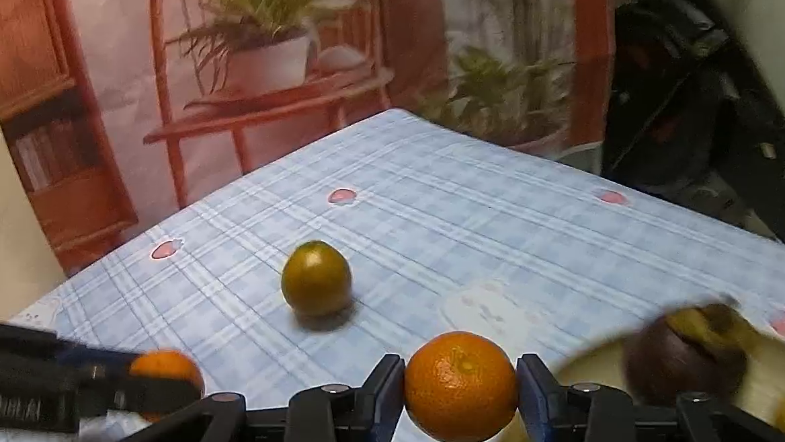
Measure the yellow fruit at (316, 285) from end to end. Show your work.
True span ≈ 4.3 cm
Edge pixels: (316, 241), (316, 316)
Span in pixels = 316 - 241 = 75 px
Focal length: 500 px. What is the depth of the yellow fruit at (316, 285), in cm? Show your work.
Distance from the camera = focal length × true span / span in pixels = 500 × 4.3 / 75 = 28.7 cm
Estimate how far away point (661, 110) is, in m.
1.051
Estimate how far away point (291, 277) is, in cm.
27.4
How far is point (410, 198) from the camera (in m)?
0.405
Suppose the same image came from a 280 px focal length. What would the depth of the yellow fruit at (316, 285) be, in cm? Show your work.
Distance from the camera = focal length × true span / span in pixels = 280 × 4.3 / 75 = 16.1 cm
